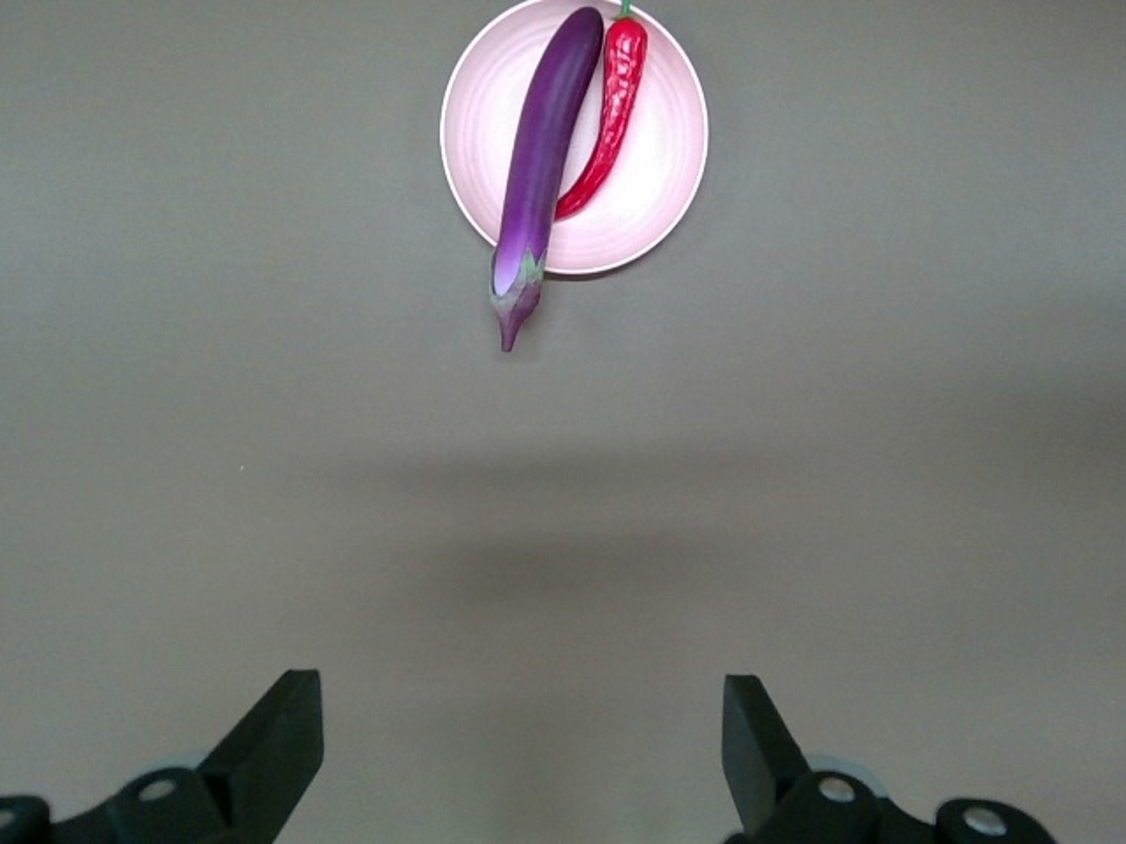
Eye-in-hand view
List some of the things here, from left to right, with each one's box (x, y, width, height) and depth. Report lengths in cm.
- pink plate: [440, 0, 267, 274]; 52.2 cm
- purple eggplant: [491, 7, 112, 345]; 47.3 cm
- red chili pepper: [556, 0, 91, 220]; 47.7 cm

